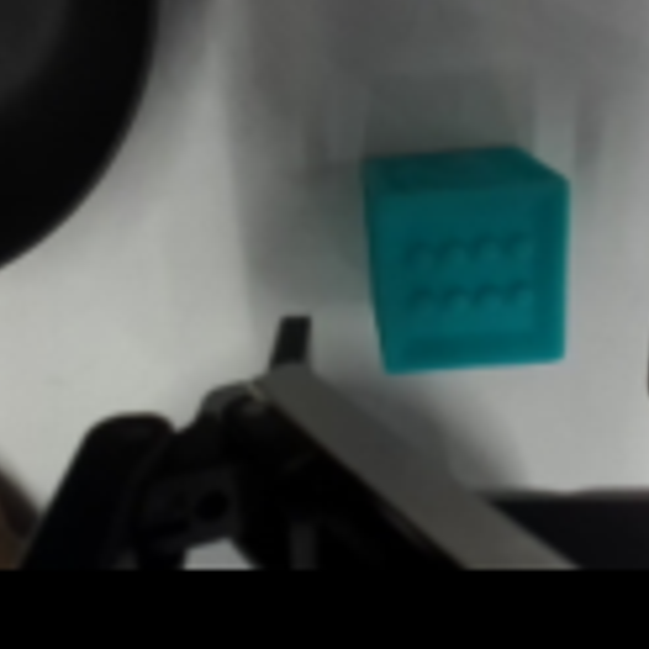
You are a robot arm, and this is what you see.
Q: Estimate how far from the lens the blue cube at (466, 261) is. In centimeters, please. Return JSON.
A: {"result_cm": 17.3}
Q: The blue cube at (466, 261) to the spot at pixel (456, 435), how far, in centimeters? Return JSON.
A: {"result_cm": 10.1}
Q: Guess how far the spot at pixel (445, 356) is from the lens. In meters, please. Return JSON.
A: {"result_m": 0.185}
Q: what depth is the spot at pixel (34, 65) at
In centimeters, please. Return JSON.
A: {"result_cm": 19.8}
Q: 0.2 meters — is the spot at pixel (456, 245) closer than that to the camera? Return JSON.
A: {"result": true}
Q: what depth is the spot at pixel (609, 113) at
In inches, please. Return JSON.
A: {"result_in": 7.9}
